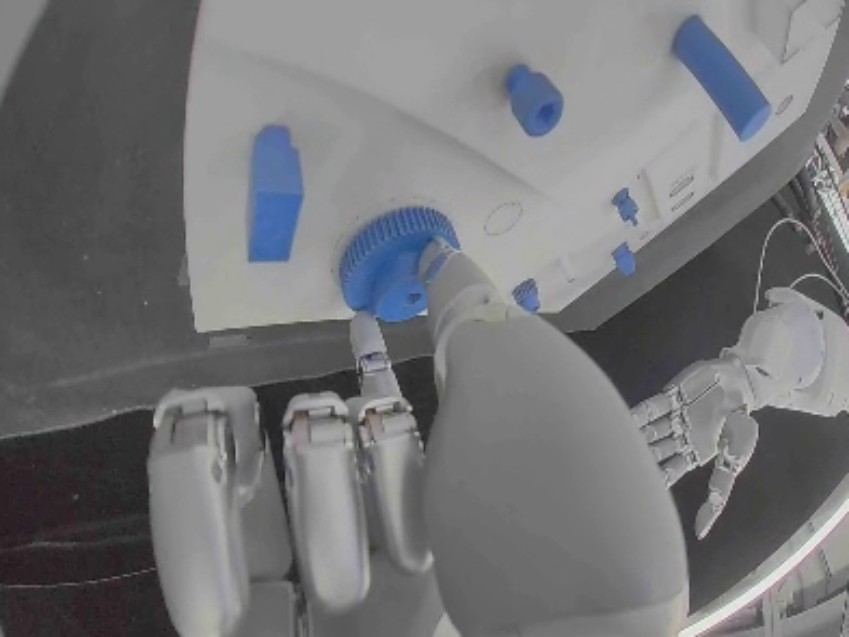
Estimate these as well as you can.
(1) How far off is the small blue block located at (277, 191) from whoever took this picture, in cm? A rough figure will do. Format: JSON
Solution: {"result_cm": 6}
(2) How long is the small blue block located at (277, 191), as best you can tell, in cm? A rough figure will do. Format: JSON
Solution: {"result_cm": 3}
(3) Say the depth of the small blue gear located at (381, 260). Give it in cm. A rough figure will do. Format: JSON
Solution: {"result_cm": 13}
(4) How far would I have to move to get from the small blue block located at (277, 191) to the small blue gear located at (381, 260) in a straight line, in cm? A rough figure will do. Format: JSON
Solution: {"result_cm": 7}
